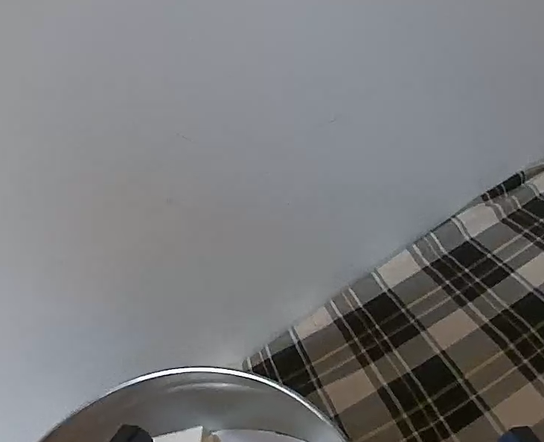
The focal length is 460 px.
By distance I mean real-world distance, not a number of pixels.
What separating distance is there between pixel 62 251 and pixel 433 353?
0.719 ft

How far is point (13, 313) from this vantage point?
249mm

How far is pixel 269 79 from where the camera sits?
0.798 feet

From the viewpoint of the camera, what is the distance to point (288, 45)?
23.8 cm

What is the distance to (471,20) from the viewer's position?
256mm

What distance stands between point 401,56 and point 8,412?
35.5cm

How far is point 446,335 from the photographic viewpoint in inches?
9.45

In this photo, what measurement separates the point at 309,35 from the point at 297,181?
8.7 cm

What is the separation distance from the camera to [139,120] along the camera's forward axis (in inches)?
9.16

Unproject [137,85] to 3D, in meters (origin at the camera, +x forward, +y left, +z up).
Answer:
(0.225, 0.070, 0.072)

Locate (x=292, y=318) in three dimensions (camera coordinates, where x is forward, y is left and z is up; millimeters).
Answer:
(307, -13, -66)

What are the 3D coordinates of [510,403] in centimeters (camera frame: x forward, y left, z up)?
(18.5, -11.5, -8.5)

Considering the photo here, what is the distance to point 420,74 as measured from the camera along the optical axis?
264 mm

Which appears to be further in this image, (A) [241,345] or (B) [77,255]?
(A) [241,345]

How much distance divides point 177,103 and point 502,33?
0.21 metres

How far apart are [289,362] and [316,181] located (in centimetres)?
11.5

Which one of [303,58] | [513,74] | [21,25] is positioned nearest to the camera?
[21,25]

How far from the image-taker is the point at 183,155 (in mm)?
247

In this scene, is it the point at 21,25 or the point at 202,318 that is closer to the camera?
the point at 21,25

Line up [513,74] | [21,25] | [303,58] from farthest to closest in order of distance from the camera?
1. [513,74]
2. [303,58]
3. [21,25]

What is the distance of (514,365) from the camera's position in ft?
0.66
